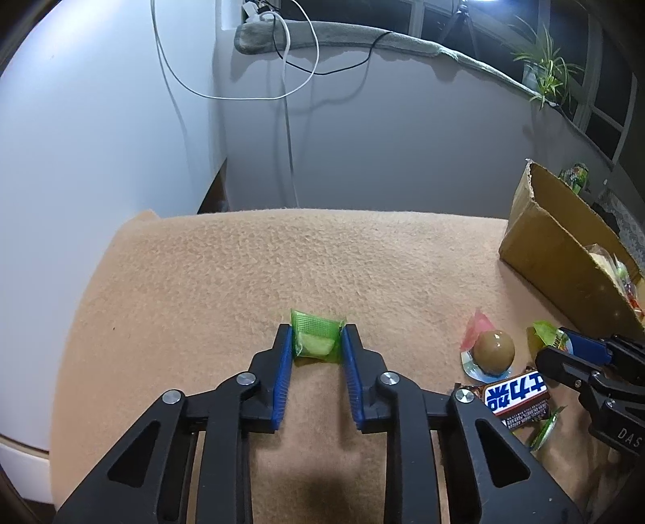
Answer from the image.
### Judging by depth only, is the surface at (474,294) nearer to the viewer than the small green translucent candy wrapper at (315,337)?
No

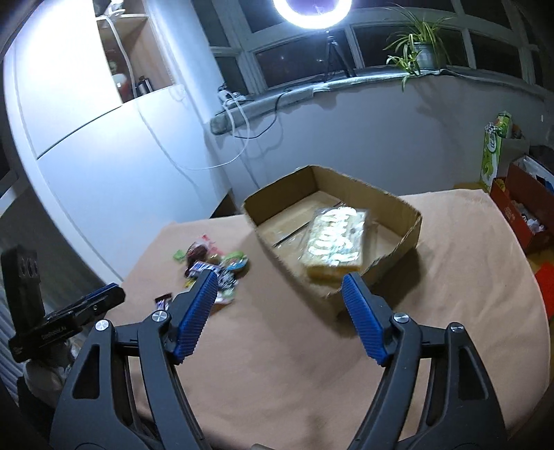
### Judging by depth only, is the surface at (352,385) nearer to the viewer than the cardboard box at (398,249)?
Yes

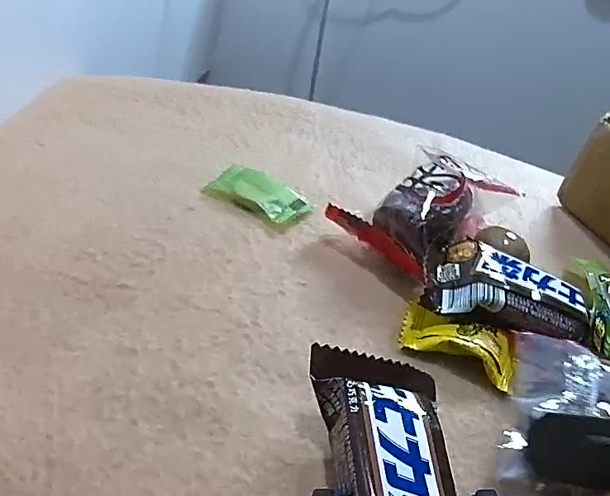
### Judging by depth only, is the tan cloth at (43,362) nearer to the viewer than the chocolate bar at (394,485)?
No

